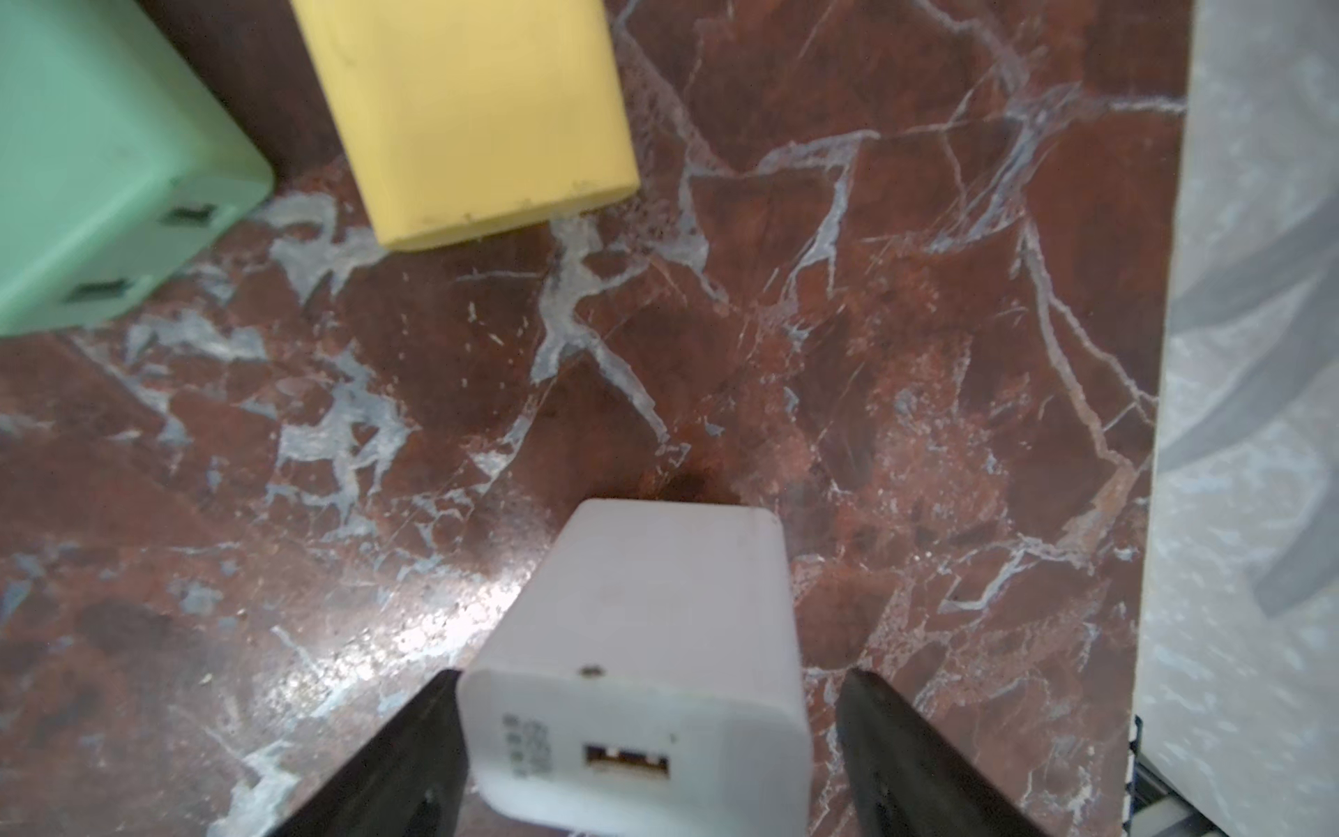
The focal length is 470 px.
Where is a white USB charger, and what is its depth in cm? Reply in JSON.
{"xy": [637, 653], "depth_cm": 6.8}
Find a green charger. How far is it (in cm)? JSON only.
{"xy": [95, 182], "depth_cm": 6.1}
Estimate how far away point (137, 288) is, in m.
0.08
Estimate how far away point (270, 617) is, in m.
0.11
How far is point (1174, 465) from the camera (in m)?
0.21
